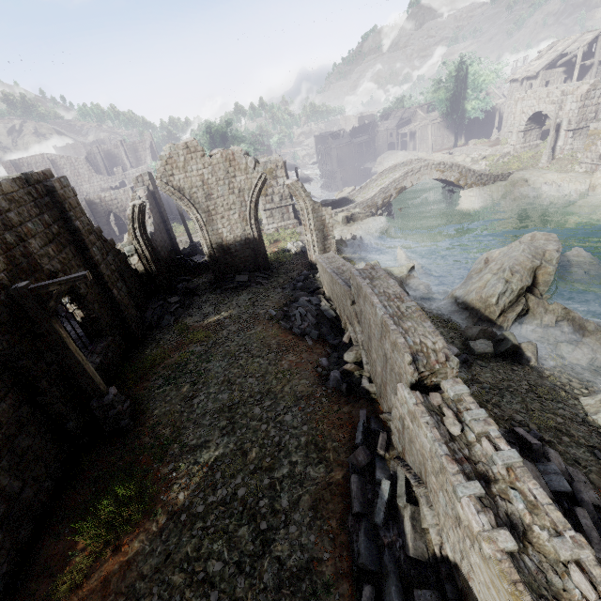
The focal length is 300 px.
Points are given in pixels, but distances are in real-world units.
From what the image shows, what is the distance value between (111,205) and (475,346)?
38422 millimetres

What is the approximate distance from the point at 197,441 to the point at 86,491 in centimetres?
270

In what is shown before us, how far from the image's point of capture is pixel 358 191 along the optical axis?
33344 millimetres

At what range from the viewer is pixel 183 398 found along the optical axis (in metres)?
9.54

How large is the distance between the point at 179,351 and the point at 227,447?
18.7 feet

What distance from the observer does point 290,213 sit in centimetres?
2748

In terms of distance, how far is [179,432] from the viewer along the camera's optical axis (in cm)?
830

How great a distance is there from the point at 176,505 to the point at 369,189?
32.9 meters

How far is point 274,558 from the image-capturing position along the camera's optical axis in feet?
17.2

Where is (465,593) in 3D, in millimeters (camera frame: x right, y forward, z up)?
(2099, 3828, -3726)

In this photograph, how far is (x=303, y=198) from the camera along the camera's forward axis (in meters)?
16.8

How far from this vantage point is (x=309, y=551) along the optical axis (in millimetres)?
5227

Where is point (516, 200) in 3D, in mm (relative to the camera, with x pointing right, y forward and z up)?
(20146, 27969, 9308)

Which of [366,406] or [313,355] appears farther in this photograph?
[313,355]

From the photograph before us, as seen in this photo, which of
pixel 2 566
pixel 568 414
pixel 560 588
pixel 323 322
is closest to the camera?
pixel 560 588

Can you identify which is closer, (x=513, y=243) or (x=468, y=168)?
(x=513, y=243)

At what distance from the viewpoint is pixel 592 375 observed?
31.6 ft

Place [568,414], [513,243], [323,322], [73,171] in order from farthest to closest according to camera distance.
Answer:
[73,171] → [513,243] → [323,322] → [568,414]

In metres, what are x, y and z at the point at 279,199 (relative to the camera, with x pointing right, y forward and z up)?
(-1.88, 26.73, 8.98)

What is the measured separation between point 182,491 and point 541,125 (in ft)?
156

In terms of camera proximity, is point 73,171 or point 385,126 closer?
point 73,171

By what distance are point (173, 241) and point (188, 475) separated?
72.4ft

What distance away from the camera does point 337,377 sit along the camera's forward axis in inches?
342
